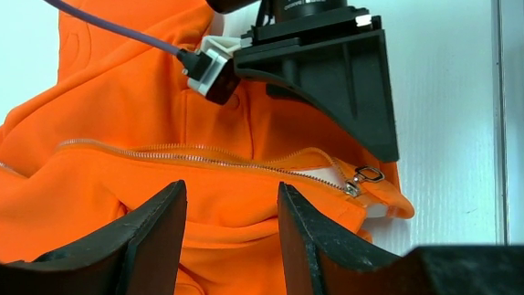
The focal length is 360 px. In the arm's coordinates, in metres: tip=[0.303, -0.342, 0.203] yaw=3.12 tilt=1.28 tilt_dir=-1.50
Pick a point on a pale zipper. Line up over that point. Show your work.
Pale zipper: at (217, 158)
Where the gripper would land: (304, 245)
Error right in the image ≈ -0.052 m
Error up in the image ≈ 0.061 m
Image right, in the arm's axes = (cos(yaw), sin(yaw)) = (cos(3.12), sin(3.12)) = (-1.000, 0.022)
Image up, in the arm's axes = (-sin(yaw), cos(yaw)) = (-0.022, -1.000)
Move = error right × image right + error up × image up = -0.052 × (-1.000, 0.022) + 0.061 × (-0.022, -1.000) = (0.051, -0.062) m
Goal = tip + move = (0.303, -0.342) + (0.051, -0.062) = (0.354, -0.404) m
Length of the move = √(0.051² + (-0.062)²) = 0.080 m
Lined up already (within 0.02 m)? 0.080 ≥ 0.02, so no
